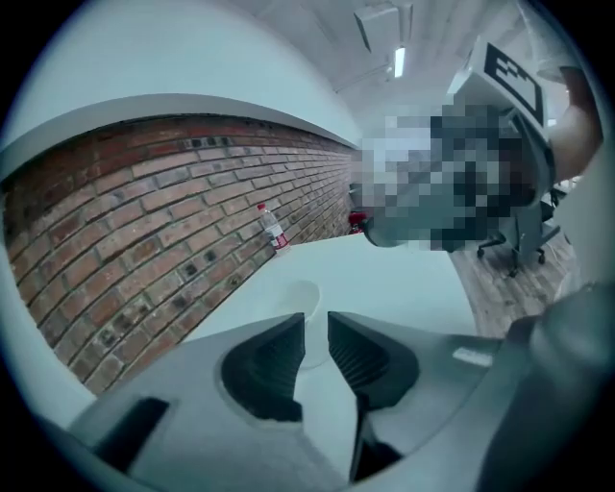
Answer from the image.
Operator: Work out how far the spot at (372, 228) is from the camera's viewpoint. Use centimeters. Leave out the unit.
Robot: 11.0
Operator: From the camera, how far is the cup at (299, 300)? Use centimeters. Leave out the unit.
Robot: 20.7
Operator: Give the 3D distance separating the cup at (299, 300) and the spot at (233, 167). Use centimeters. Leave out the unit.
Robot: 60.3
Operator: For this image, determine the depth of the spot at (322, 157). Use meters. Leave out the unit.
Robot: 1.251
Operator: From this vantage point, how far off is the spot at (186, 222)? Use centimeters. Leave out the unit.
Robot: 37.5
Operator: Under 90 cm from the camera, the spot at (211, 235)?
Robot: yes
